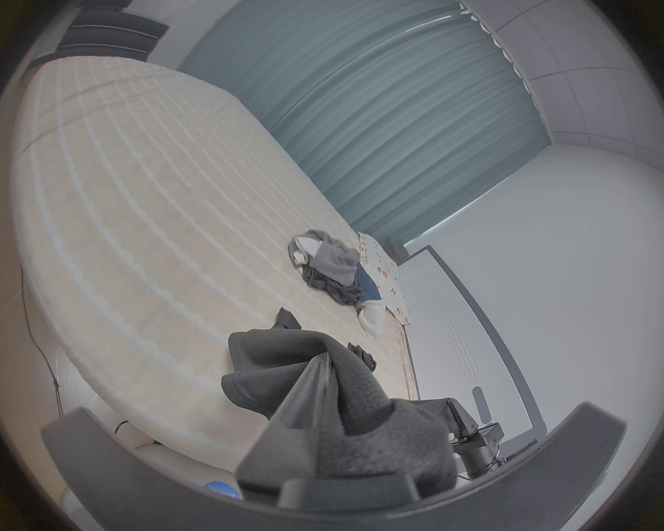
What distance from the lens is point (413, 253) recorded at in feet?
5.251

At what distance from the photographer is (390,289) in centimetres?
99.4

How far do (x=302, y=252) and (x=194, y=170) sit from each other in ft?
1.228

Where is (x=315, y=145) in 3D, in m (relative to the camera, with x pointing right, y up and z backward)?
(-0.152, 1.079, -1.453)

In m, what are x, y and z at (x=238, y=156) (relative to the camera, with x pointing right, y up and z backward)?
(-0.364, 0.426, -0.595)

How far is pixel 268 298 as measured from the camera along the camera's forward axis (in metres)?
0.384

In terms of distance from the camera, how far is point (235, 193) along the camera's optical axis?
0.469 m

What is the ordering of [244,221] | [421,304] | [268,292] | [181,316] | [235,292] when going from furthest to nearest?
[421,304] → [244,221] → [268,292] → [235,292] → [181,316]

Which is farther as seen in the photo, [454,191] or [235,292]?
[454,191]

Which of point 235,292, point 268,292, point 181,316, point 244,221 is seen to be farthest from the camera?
point 244,221

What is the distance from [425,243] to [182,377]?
5.896 feet

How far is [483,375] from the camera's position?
1.722 ft

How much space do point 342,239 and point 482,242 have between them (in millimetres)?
1010

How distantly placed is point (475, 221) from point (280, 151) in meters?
1.623

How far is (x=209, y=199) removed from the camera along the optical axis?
37.6 cm

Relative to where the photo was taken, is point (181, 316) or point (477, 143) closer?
point (181, 316)

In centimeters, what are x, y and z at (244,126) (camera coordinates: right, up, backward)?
(-49.8, 78.7, -81.1)

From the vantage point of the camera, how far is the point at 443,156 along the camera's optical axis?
134.7 centimetres

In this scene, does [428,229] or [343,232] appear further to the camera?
[428,229]

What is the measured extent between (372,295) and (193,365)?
0.576m

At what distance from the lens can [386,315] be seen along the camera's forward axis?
0.972 m

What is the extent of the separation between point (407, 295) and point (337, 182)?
1166 mm

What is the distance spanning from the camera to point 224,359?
0.237m
